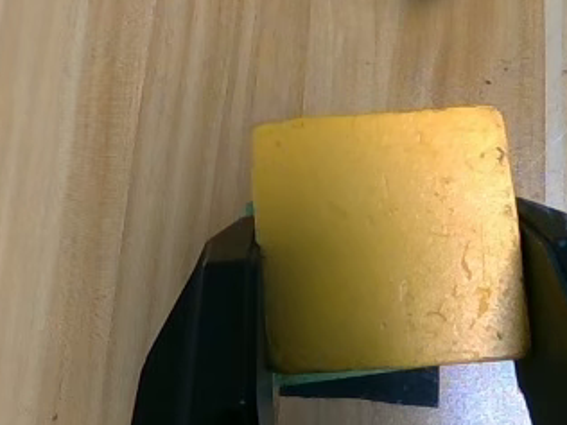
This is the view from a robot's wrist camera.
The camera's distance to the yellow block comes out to 11 cm.
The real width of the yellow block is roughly 4 cm.
